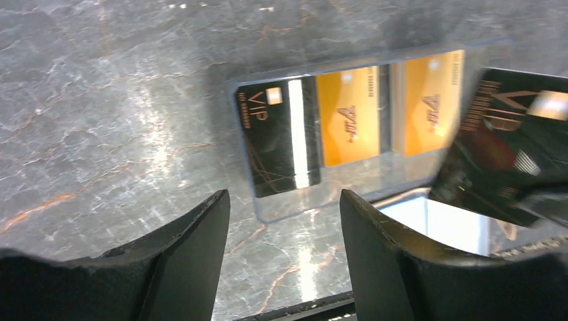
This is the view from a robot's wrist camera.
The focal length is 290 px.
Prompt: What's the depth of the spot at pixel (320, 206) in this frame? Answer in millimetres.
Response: Maybe 279 mm.

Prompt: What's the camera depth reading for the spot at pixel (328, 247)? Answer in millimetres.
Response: About 298 mm from the camera.

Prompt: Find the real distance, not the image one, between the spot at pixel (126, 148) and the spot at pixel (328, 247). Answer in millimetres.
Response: 206 mm

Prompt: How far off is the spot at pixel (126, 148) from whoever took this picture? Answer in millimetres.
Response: The spot at pixel (126, 148) sits about 218 mm away.

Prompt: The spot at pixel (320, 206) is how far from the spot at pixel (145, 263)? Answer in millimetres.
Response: Roughly 226 mm.

